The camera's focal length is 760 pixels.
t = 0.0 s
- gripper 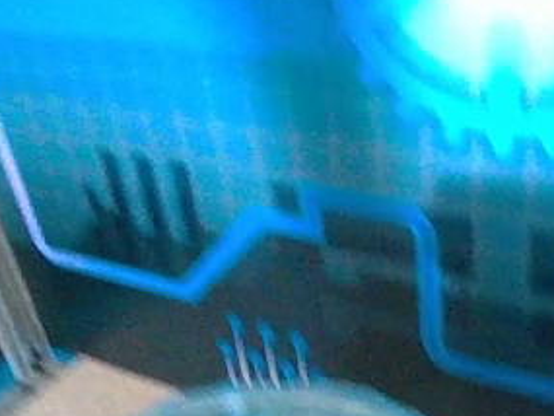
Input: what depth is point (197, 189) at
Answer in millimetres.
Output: 684
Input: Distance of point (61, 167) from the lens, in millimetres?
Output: 780
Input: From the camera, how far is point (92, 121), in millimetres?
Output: 720
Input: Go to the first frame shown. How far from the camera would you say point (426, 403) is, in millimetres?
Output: 651
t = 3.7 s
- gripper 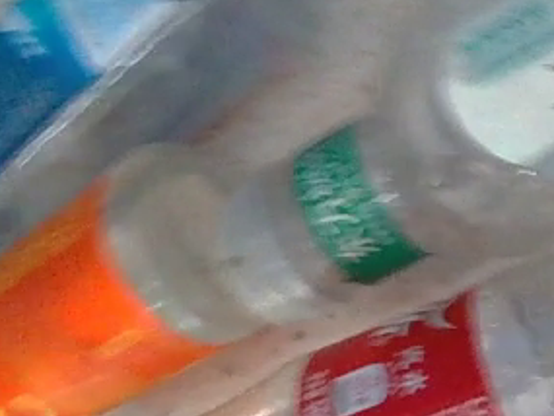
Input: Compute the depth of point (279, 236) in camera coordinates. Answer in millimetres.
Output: 180
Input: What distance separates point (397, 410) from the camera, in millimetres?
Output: 151
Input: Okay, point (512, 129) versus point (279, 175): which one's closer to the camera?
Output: point (512, 129)
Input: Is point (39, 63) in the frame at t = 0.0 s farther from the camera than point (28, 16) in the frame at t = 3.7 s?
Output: Yes.
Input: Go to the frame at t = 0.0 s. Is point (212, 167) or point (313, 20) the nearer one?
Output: point (313, 20)
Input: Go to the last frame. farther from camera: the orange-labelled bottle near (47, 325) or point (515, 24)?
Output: orange-labelled bottle near (47, 325)
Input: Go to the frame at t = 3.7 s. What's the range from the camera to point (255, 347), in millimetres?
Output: 237
